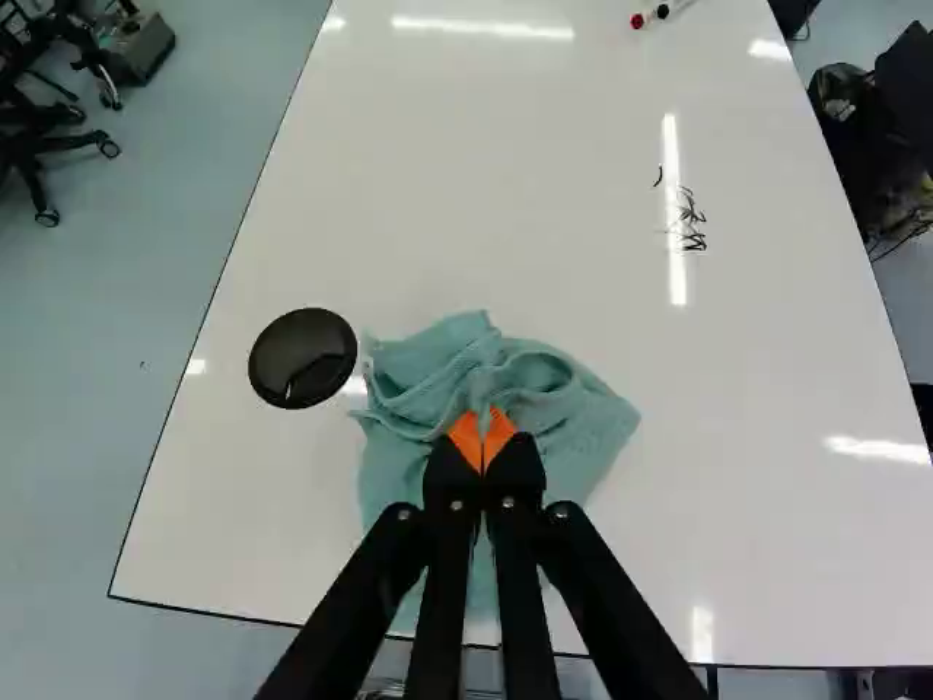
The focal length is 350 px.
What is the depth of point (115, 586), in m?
0.232
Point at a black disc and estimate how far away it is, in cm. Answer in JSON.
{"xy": [303, 360], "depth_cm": 28.7}
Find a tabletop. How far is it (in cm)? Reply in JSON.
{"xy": [439, 177], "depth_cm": 35.1}
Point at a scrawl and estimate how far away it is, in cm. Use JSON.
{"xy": [693, 222], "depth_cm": 33.1}
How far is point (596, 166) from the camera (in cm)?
35.4
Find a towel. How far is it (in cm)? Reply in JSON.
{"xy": [583, 414], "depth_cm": 21.3}
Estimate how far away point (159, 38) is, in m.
1.567
